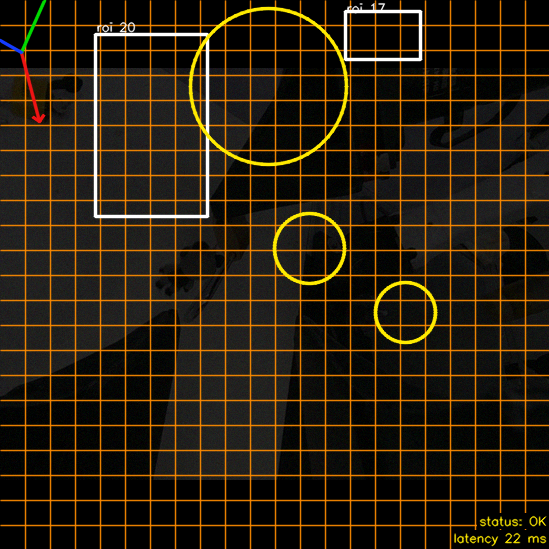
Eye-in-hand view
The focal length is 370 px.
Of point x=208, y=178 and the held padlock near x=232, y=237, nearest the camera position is the held padlock near x=232, y=237.
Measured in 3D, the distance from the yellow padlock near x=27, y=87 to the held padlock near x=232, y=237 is 14.5 inches.
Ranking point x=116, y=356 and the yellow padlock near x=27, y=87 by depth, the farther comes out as the yellow padlock near x=27, y=87.
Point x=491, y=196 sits 16.7 inches from the camera.
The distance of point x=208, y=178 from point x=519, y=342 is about 30.1 inches.
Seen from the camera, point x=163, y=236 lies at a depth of 17.8 inches.
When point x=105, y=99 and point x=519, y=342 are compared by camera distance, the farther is point x=519, y=342.
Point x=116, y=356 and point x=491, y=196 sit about 17.5 inches from each other.
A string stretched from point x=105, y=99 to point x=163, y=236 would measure 8.6 inches.
